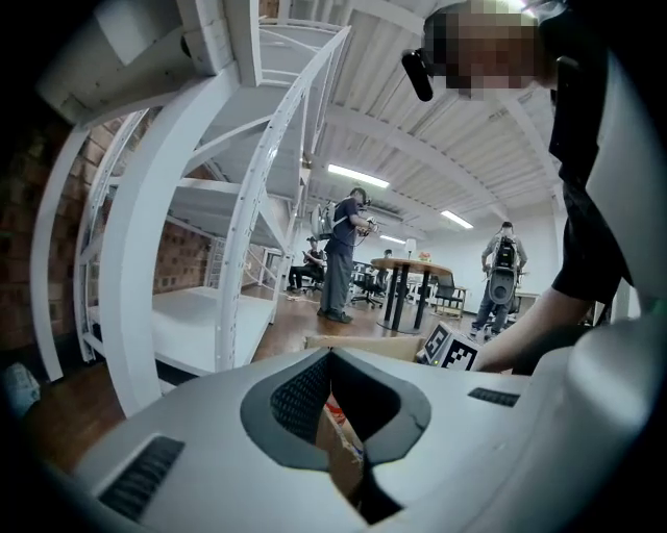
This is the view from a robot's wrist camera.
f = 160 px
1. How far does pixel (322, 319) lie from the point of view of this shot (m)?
1.58 meters
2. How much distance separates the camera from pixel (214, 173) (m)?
0.83 meters
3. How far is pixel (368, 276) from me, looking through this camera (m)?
3.08 meters
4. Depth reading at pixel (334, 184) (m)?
3.74 meters
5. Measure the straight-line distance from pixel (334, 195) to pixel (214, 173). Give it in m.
4.08 meters
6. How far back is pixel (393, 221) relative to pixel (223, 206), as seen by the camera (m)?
4.24 meters
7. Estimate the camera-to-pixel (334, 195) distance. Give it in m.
4.54 meters
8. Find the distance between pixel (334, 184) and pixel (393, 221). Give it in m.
2.14 meters
